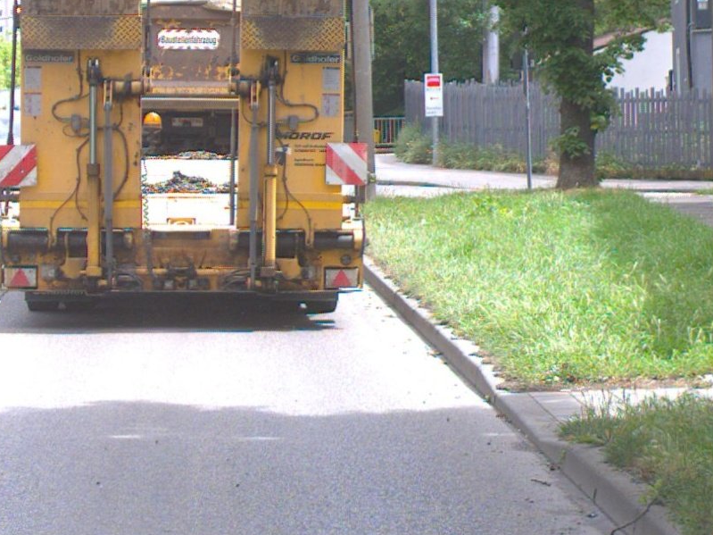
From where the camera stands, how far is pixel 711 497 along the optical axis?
34.2 ft

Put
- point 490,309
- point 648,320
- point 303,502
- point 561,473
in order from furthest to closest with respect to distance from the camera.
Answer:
point 490,309, point 648,320, point 561,473, point 303,502

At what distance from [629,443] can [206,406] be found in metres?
3.76

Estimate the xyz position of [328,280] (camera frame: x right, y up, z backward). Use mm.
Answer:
(-190, -91, -20690)

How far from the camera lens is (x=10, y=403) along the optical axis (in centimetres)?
1595

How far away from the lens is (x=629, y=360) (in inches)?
628

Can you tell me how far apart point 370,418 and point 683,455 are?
4.12 meters

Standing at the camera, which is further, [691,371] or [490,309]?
[490,309]

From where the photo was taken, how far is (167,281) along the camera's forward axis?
2070 centimetres

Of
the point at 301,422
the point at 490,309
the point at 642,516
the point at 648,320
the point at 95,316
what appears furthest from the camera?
the point at 95,316

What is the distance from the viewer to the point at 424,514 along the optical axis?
11.7 metres

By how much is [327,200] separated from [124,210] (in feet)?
4.51

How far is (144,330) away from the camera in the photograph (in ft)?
68.8

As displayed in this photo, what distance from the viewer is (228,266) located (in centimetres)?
2072

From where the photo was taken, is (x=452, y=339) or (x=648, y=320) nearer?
(x=648, y=320)

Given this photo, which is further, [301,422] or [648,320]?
[648,320]

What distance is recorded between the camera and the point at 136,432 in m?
14.5

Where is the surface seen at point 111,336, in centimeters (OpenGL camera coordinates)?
(-166, -46, -2065)

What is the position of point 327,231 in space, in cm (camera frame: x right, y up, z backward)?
(-19, 24, -2060)

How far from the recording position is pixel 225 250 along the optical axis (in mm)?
20788

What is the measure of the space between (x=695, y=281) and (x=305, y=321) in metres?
3.21

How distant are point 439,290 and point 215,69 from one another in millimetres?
9060

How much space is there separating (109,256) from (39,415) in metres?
5.14
